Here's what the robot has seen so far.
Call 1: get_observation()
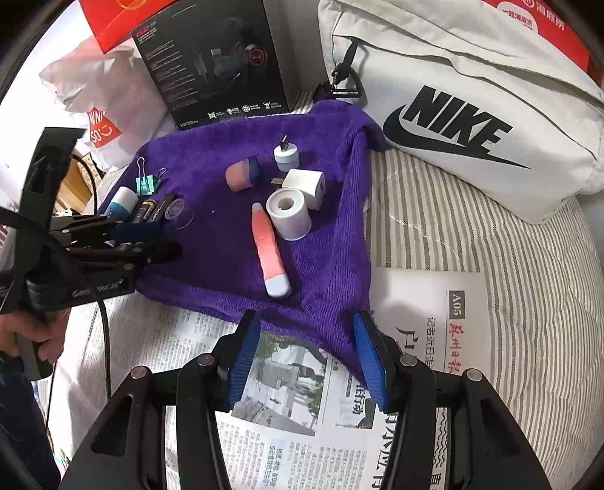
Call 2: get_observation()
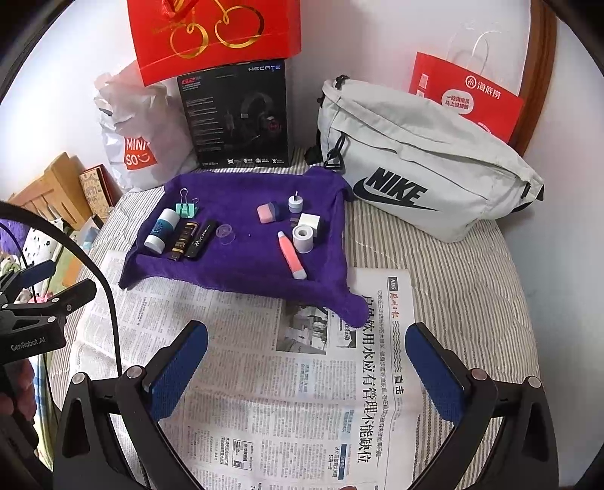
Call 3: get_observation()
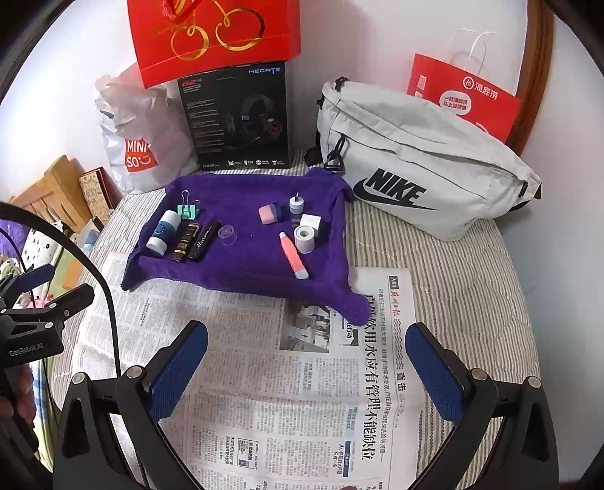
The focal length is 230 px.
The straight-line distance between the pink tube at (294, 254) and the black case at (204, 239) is one hundred forty-eight millimetres.
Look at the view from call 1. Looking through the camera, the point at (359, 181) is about one hundred sixty-five millimetres away.
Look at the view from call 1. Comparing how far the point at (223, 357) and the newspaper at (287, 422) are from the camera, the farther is the newspaper at (287, 422).
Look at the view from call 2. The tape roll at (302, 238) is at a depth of three hundred fifteen millimetres.
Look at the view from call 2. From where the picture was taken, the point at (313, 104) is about four hundred twenty-nine millimetres away.
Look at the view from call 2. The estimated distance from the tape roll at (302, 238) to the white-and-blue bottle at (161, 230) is two hundred thirty-four millimetres.
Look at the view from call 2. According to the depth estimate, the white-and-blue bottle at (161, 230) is three hundred twenty-six millimetres from the camera.
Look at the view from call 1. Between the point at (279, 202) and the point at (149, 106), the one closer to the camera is the point at (279, 202).
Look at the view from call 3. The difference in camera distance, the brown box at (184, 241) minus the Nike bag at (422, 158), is forty-six millimetres.
